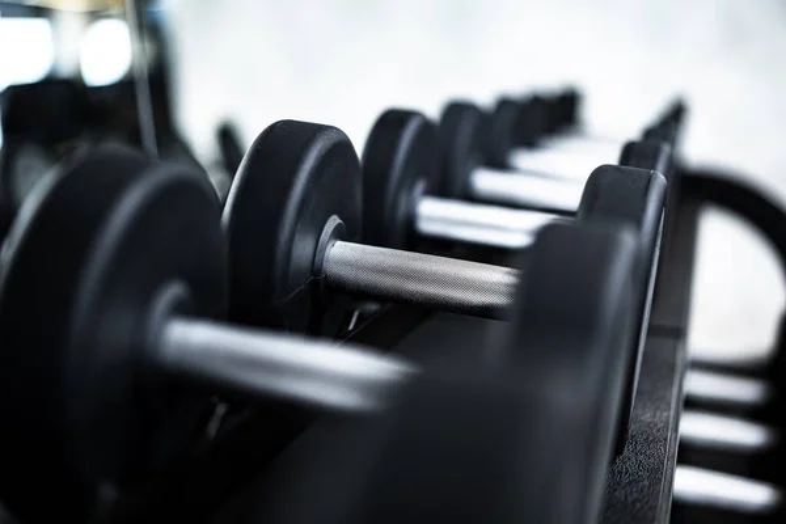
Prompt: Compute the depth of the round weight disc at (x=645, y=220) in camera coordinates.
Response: The round weight disc at (x=645, y=220) sits about 65.7 centimetres away.

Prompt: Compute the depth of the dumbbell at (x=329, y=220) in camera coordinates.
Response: The dumbbell at (x=329, y=220) sits about 79.4 centimetres away.

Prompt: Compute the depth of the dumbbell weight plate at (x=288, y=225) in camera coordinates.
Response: The dumbbell weight plate at (x=288, y=225) sits about 73.2 centimetres away.

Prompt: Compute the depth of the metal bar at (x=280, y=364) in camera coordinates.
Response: The metal bar at (x=280, y=364) sits about 62.6 centimetres away.

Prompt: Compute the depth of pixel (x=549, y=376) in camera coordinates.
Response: Pixel (x=549, y=376) sits about 49.8 centimetres away.

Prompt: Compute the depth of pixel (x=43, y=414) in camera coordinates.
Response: Pixel (x=43, y=414) sits about 58.8 centimetres away.

